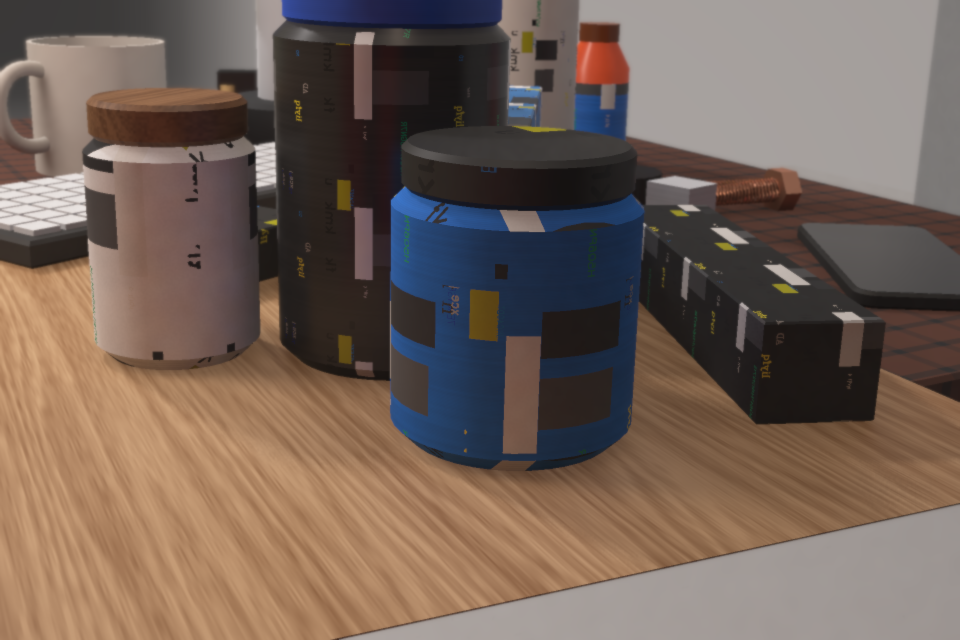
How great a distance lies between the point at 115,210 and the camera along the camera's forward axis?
0.46 metres

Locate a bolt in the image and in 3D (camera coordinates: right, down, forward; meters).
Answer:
(764, 190), at (0.178, -0.081, 0.793)

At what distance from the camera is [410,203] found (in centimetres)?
39.1

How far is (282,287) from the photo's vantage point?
1.597 feet

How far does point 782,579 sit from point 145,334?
2025 millimetres

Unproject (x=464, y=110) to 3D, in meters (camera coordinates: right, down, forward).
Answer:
(-0.006, -0.075, 0.451)

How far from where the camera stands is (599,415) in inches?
15.63

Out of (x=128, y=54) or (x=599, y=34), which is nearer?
(x=128, y=54)

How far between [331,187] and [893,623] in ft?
6.47

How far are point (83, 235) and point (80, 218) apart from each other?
0.02m

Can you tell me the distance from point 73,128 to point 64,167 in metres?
0.03

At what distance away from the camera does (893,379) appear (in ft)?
1.61

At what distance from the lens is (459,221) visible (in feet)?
1.23

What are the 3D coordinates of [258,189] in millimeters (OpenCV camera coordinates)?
(-131, -77, 747)

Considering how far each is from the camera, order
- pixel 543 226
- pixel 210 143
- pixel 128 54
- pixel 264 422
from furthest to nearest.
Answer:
pixel 128 54
pixel 210 143
pixel 264 422
pixel 543 226

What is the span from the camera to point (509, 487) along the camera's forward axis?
386 mm

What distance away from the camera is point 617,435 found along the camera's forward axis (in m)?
0.41
